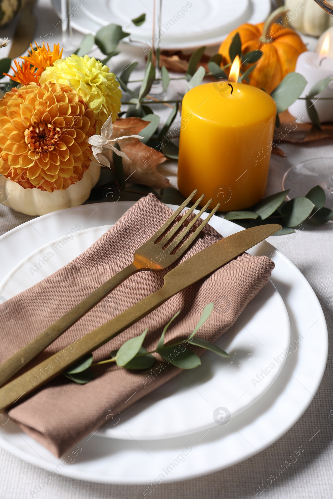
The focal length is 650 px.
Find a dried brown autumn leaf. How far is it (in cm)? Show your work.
Pixel: (138, 155)
Edges: (118, 119), (157, 188)
Apparent span = √((157 − 118)² + (188 − 119)²) = 79 px
True span ≈ 6.2 cm
Depth = focal length × true span ÷ apparent span = 650 × 6.2 ÷ 79 = 51.0 cm
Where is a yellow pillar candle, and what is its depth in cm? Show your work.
Pixel: (225, 143)
Edges: (223, 210), (229, 83)
Apparent span = √((229 − 223)² + (210 − 83)²) = 127 px
True span ≈ 9.4 cm
Depth = focal length × true span ÷ apparent span = 650 × 9.4 ÷ 127 = 48.1 cm
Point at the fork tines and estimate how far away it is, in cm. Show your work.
Pixel: (182, 223)
Edges: (163, 247), (209, 199)
Apparent span = √((209 − 163)² + (247 − 199)²) = 66 px
True span ≈ 4.4 cm
Depth = focal length × true span ÷ apparent span = 650 × 4.4 ÷ 66 = 43.3 cm
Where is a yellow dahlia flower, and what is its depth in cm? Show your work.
Pixel: (88, 84)
Edges: (56, 60), (119, 109)
Apparent span = √((119 − 56)² + (109 − 60)²) = 80 px
True span ≈ 5.6 cm
Depth = focal length × true span ÷ apparent span = 650 × 5.6 ÷ 80 = 45.5 cm
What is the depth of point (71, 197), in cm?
46.9
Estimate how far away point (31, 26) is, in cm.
68.9
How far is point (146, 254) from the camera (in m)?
0.414
